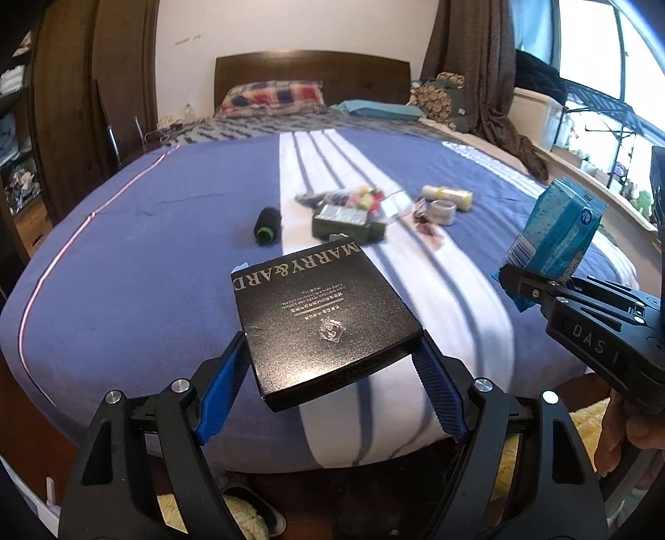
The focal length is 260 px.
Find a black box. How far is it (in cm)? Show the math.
Location: (322, 319)
Opposite edges: (248, 344), (398, 295)
Span in the image = √((398 - 248)² + (344 - 295)²) = 158 px
Physical span ≈ 6.8 cm
Distance = focal length × physical span / span in the image = 260 × 6.8 / 158 = 11.2 cm
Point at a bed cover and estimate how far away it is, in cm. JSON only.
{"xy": [123, 300], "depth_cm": 19.5}
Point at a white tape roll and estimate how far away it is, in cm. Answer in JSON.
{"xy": [442, 210], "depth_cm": 31.6}
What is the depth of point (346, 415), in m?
0.167
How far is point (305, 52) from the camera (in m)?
1.350
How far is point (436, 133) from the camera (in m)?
1.151
